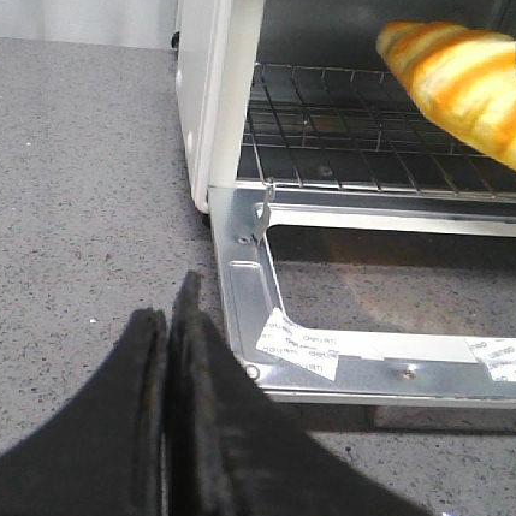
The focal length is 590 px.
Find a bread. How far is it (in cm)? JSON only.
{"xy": [457, 71], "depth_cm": 35.8}
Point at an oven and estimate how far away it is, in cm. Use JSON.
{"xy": [387, 258], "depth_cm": 40.6}
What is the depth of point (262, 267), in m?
0.327
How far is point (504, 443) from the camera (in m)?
0.289
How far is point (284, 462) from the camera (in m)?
0.067
